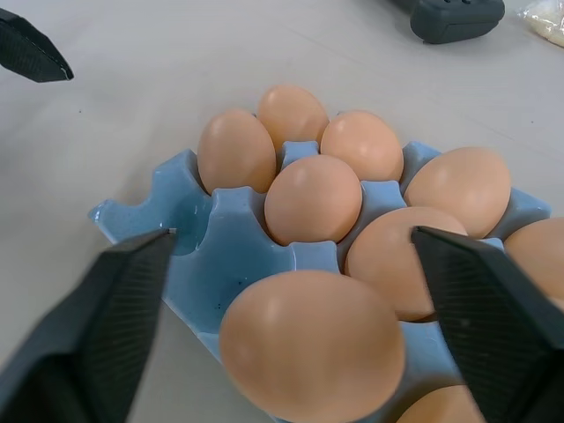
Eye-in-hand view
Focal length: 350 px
Along the viewing direction, how far away is pixel (126, 404)?
The camera is 69 mm from pixel (126, 404).

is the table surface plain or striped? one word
Plain

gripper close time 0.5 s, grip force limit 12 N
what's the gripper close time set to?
0.5 s

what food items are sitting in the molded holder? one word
Eggs

Need depth of the egg located at (313, 358) from the camera.
84 mm.

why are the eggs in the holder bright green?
They aren't green, they're light brown.

